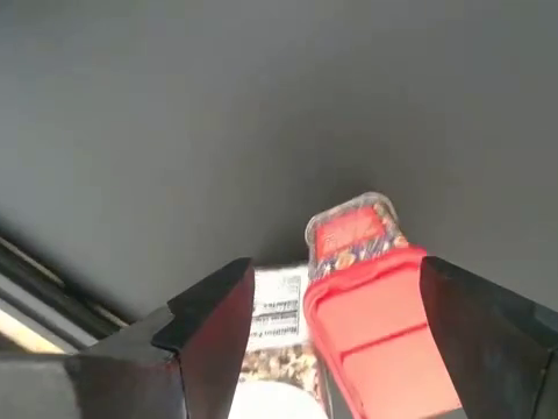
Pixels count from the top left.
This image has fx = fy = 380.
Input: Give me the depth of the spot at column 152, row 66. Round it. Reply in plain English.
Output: Approximately 0.18 m.
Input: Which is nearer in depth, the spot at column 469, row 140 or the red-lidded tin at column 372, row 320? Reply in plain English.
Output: The red-lidded tin at column 372, row 320, it seems.
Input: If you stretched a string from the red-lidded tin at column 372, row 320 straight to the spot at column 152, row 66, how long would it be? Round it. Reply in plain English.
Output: About 0.15 m.
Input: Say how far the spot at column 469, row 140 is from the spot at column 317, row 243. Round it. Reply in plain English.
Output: Somewhere around 0.09 m.
